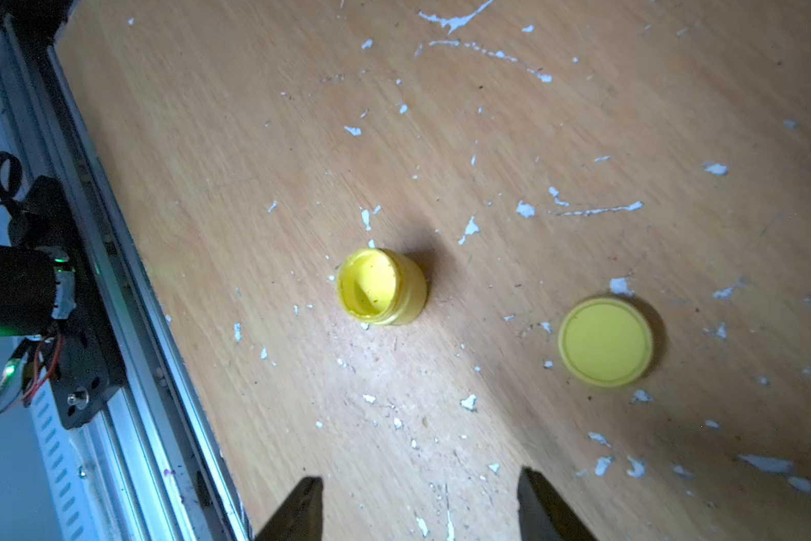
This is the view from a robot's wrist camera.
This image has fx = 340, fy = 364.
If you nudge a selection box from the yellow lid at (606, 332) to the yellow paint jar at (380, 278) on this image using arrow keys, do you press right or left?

left

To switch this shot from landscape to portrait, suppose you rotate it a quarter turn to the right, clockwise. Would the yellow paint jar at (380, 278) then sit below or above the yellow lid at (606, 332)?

above

